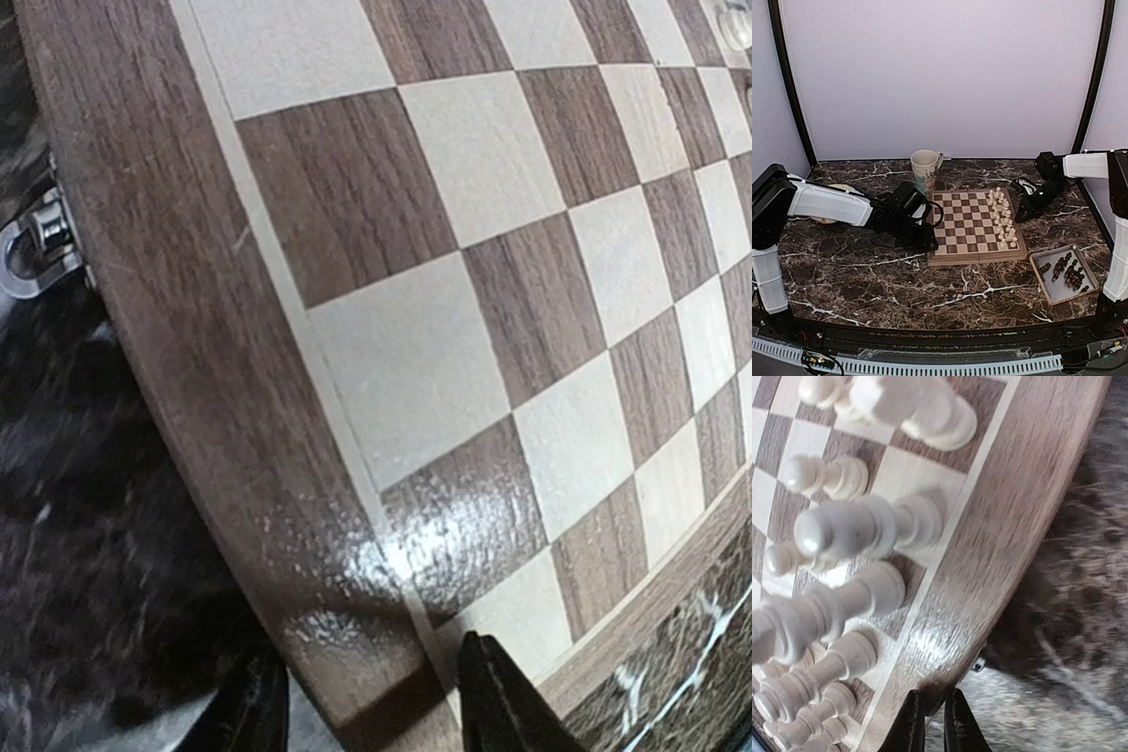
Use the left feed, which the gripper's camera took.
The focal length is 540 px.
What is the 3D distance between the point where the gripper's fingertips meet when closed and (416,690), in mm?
11

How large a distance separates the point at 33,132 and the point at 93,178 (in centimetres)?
3.0

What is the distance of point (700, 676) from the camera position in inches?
7.68

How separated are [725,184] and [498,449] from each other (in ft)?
0.463

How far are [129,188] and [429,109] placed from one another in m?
0.059

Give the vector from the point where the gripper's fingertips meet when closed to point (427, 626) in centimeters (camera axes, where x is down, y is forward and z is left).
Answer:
(-0.7, 0.3, -1.0)

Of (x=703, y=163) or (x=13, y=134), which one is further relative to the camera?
(x=703, y=163)

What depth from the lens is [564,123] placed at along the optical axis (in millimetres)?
115

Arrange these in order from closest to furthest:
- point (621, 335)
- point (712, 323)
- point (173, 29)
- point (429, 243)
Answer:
point (173, 29)
point (429, 243)
point (621, 335)
point (712, 323)

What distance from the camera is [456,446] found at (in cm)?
9.9

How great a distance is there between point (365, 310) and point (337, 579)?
0.151 feet

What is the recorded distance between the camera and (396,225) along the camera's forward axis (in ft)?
0.301

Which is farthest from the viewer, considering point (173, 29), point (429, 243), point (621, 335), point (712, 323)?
point (712, 323)

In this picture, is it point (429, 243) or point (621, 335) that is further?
point (621, 335)

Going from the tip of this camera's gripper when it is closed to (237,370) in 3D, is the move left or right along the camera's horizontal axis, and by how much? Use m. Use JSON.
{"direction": "left", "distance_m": 0.021}

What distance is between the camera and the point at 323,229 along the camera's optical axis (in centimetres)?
8.6

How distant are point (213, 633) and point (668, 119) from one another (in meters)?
0.188

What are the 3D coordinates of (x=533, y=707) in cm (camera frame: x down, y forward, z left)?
(4.8, 6.6, -2.3)

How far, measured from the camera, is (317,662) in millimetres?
84

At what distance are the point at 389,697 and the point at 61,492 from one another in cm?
7.2

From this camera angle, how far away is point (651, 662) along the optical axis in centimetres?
17.1

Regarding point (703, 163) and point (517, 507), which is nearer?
point (517, 507)

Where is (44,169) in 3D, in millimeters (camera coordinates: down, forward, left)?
(-38, 80, 60)

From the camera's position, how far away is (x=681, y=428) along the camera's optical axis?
0.452ft

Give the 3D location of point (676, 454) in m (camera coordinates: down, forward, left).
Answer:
(0.022, 0.137, -0.086)

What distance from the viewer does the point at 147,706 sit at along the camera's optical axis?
8.8 centimetres

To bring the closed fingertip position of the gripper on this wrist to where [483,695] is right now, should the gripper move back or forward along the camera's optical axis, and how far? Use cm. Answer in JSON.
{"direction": "back", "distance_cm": 2.1}
